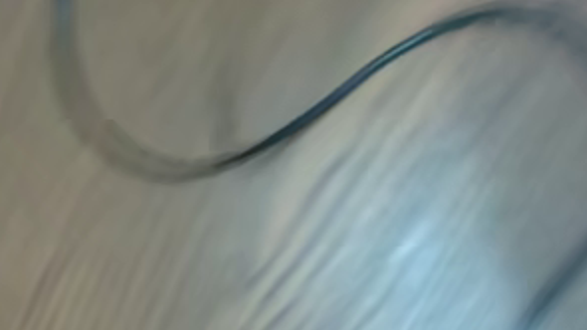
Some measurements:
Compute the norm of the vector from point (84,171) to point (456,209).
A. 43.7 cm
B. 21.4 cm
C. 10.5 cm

B

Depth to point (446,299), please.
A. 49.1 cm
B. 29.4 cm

B

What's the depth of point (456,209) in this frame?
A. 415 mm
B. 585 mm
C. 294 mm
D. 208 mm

C

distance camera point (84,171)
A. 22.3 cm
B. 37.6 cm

B

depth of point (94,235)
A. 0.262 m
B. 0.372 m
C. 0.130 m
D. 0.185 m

B

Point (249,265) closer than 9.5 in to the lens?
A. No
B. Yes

A

